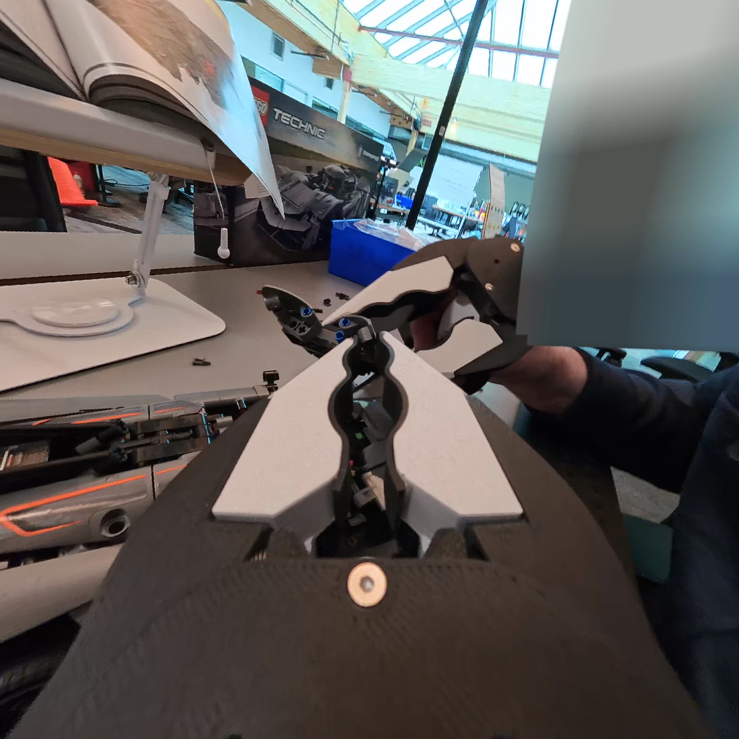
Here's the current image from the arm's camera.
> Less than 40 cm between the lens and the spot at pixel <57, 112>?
yep
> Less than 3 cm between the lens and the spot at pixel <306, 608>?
nope
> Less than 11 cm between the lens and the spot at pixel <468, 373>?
nope
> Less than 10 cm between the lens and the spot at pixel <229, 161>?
nope
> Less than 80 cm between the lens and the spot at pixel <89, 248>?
yep
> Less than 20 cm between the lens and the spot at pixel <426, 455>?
yep
